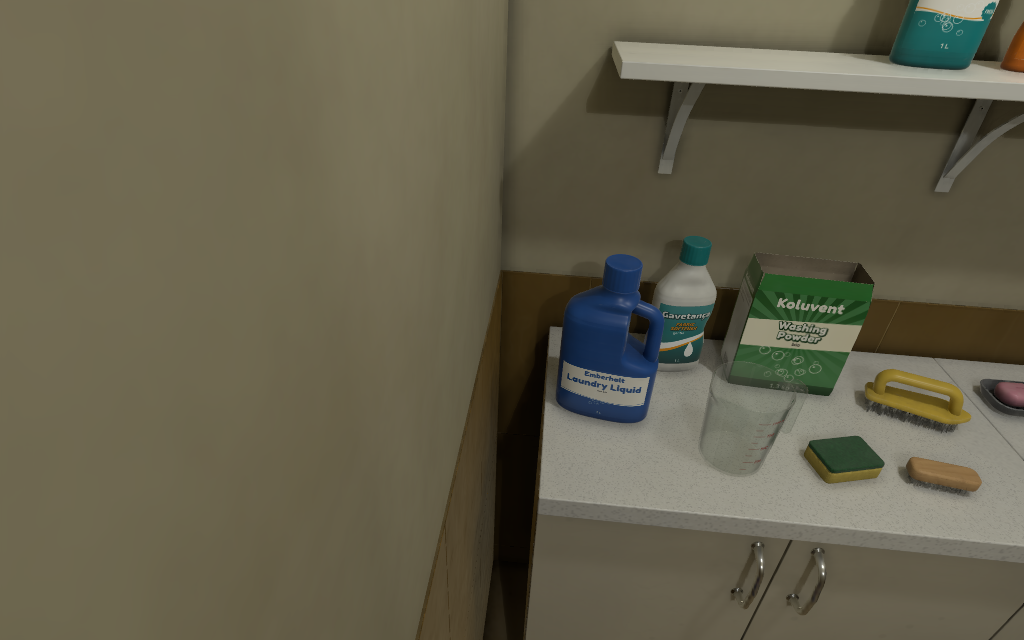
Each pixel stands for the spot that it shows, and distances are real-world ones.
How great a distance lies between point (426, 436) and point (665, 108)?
732 mm

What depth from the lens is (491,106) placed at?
787 mm

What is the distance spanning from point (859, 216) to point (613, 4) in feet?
1.923

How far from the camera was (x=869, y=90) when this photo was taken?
731 mm

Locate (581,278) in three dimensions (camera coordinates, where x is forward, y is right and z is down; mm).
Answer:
(1149, 142, -85)

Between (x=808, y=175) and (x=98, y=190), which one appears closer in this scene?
(x=98, y=190)

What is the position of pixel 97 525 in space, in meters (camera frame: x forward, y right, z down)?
(0.128, -0.094, 0.047)

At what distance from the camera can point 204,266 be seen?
0.160 metres

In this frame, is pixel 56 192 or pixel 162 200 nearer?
pixel 56 192

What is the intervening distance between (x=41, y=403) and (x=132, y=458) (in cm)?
3.2

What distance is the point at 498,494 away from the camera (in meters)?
1.537

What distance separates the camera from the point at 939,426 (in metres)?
0.988

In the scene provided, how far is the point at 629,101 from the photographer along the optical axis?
0.959 meters

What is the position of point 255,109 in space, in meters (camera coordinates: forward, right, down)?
(0.180, -0.082, -0.067)

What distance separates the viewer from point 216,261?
165 millimetres

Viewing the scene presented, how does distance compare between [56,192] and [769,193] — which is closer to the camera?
[56,192]

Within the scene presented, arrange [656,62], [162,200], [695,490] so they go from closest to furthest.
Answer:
[162,200] → [656,62] → [695,490]

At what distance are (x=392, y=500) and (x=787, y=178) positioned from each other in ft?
3.013

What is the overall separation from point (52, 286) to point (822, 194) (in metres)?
1.135

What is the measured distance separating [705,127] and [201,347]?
97.4cm

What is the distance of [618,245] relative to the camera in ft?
3.628

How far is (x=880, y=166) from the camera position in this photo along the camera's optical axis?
0.979 meters

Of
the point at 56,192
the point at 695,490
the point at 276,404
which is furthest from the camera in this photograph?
the point at 695,490
